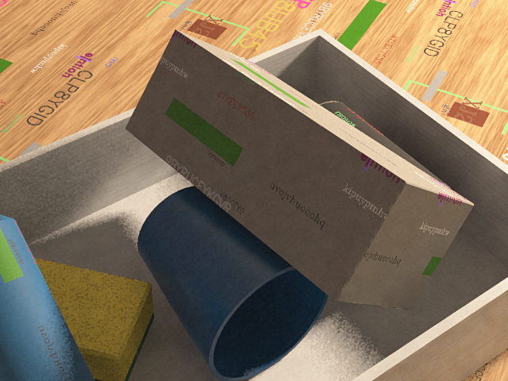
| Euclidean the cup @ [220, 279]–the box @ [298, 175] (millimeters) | 72 |
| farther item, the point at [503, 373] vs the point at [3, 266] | point at [503, 373] |
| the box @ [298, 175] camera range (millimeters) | 504 |
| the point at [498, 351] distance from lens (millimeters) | 576 |
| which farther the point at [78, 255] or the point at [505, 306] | point at [78, 255] |
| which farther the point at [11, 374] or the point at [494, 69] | point at [494, 69] |
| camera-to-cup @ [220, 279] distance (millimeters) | 511 |
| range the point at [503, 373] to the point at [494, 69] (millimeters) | 319 |
